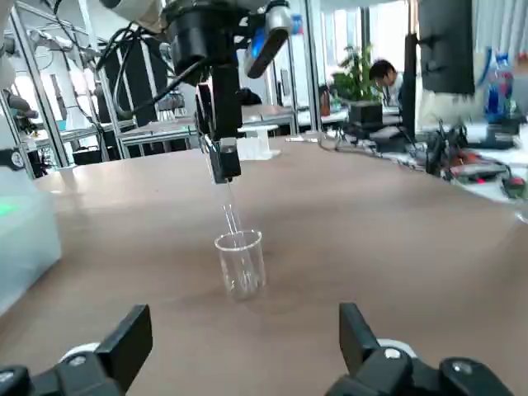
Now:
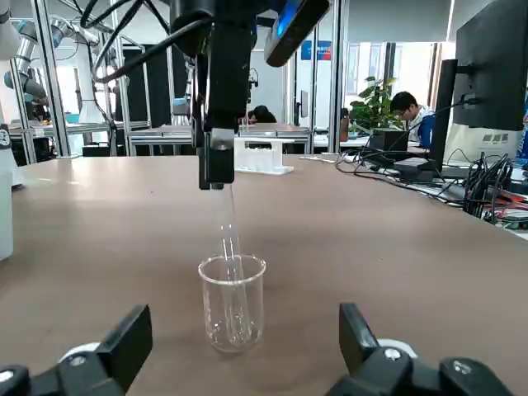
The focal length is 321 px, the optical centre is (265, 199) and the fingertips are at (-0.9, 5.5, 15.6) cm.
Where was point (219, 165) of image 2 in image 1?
[229, 165]
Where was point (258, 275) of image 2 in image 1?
[257, 242]
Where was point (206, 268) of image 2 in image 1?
[220, 242]
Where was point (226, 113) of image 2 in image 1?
[229, 127]
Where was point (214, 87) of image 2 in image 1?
[218, 110]
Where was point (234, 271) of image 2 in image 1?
[239, 242]
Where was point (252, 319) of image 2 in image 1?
[257, 275]
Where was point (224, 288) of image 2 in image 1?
[234, 255]
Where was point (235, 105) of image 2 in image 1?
[235, 120]
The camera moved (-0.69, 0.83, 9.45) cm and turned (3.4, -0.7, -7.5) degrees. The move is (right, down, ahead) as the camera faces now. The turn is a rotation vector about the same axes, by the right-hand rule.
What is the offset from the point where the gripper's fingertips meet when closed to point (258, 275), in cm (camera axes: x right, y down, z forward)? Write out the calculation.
In image 1: (257, 242)
Lens distortion: small, but the parallax is too slight for a reliable depth
Depth ≈ 22.8 cm
Right of the camera = (x - centre x) · depth / focal length = (258 - 265) · 22.8 / 321 = -0.5 cm
Down from the camera = (y - centre y) · depth / focal length = (275 - 199) · 22.8 / 321 = 5.4 cm
From the fingertips = (right, down, depth) - fingertips = (-0.5, 5.4, 22.8) - (-0.9, 5.5, 15.6) = (0.4, -0.1, 7.2) cm
Is that point where the fingertips would close? no
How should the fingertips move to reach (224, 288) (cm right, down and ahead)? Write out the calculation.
In image 1: (234, 255)
Lens distortion: small
With the camera's turn undone = (234, 255) rotated by (-3.4, 0.7, 7.5) degrees = (229, 270)
Parallax in y = 270 - 288 = -18 px
Pixels from centre = 270 - 199 = 71 px
Depth = (focal length · move down - pixels from centre · move ahead) / parallax = (321 · 0.83 - 71 · 9.45) / (-18) = (266.43 - 670.95) / (-18) = -404.52 / (-18) = 22.5 cm
Right of the camera = (x - centre x) · depth / focal length = (224 - 265) · 22.5 / 321 = -2.9 cm
Down from the camera = (y - centre y) · depth / focal length = (288 - 199) · 22.5 / 321 = 6.2 cm
From the fingertips = (right, down, depth) - fingertips = (-2.9, 6.2, 22.5) - (-0.9, 5.5, 15.6) = (-2.0, 0.7, 6.9) cm
Is that point where the fingertips would close? no
